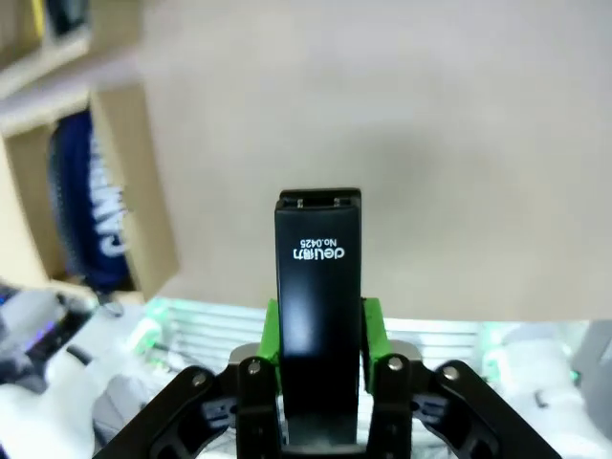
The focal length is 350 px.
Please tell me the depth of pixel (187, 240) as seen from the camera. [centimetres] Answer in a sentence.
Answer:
The depth is 40.9 cm.
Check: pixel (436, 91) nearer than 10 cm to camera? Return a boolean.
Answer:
false
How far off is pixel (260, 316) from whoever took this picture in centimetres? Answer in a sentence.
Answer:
The depth is 62.4 cm.
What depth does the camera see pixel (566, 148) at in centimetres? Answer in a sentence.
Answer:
I'd estimate 27.5 cm.
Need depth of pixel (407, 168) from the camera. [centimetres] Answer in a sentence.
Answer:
I'd estimate 32.3 cm.
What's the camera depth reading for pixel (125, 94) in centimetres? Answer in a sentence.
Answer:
It's 30.8 cm away.
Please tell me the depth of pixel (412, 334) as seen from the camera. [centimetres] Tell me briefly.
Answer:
Roughly 57.5 cm.
